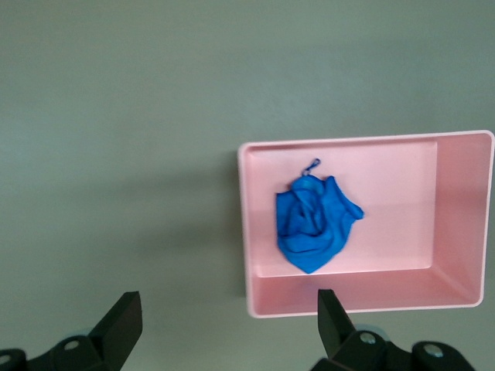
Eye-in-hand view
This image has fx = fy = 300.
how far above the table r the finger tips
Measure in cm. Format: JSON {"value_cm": 32.2}
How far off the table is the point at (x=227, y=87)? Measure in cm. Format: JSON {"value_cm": 0.0}
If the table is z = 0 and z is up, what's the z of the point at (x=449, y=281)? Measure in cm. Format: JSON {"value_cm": 4.4}
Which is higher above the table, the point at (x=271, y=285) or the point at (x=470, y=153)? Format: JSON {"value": "point at (x=470, y=153)"}
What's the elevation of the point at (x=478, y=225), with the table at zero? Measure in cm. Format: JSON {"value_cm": 8.4}
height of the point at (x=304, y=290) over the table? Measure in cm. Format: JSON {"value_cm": 4.4}
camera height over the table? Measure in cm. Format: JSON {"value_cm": 47.3}
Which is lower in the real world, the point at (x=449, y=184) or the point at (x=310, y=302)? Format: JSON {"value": "point at (x=449, y=184)"}
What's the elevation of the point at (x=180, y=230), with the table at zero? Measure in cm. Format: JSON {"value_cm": 0.0}
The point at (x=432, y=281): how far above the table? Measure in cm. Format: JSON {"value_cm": 3.6}
